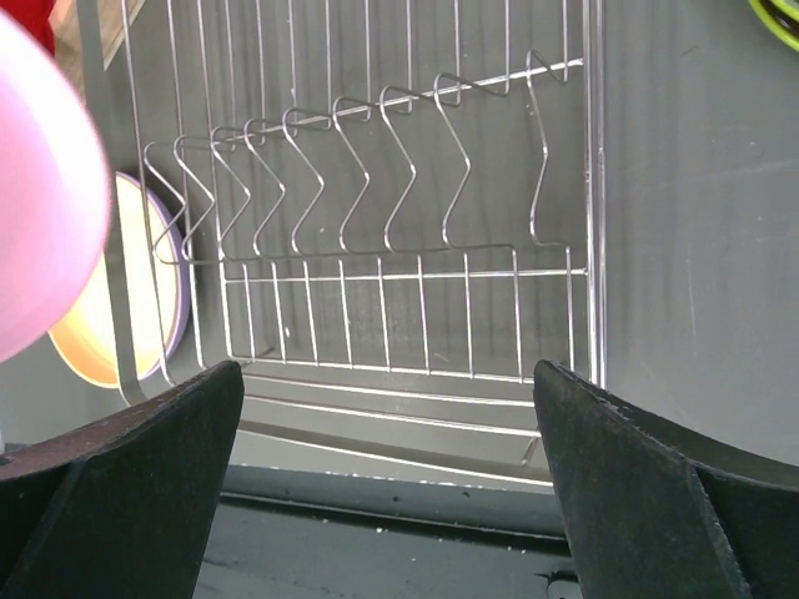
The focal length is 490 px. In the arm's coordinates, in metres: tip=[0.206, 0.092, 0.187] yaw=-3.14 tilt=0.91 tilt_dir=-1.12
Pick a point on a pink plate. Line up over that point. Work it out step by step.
Pink plate: pixel (54, 167)
Going straight down, the gripper lands at: (529, 317)
Gap right in the image ≈ -0.212 m
Gap up in the image ≈ 0.080 m
Image right, in the arm's axes = (cos(yaw), sin(yaw)) = (cos(-3.14), sin(-3.14)) = (-1.000, -0.002)
Image up, in the arm's axes = (-sin(yaw), cos(yaw)) = (0.002, -1.000)
Move = gap right × image right + gap up × image up = -0.212 × (-1.000, -0.002) + 0.080 × (0.002, -1.000) = (0.212, -0.080) m
Goal = tip + move = (0.206, 0.092) + (0.212, -0.080) = (0.418, 0.012) m
Distance to move = √(0.212² + (-0.080)²) = 0.227 m
Already lined up (within 0.02 m)? 0.227 ≥ 0.02, so no
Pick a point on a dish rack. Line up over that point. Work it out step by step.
Dish rack: pixel (376, 169)
Going straight down, the gripper lands at: (529, 317)
Gap right in the image ≈ -0.109 m
Gap up in the image ≈ 0.098 m
Image right, in the arm's axes = (cos(yaw), sin(yaw)) = (cos(-3.14), sin(-3.14)) = (-1.000, -0.002)
Image up, in the arm's axes = (-sin(yaw), cos(yaw)) = (0.002, -1.000)
Move = gap right × image right + gap up × image up = -0.109 × (-1.000, -0.002) + 0.098 × (0.002, -1.000) = (0.109, -0.098) m
Goal = tip + move = (0.206, 0.092) + (0.109, -0.098) = (0.315, -0.006) m
Distance to move = √(0.109² + (-0.098)²) = 0.147 m
Already lined up (within 0.02 m)? 0.147 ≥ 0.02, so no
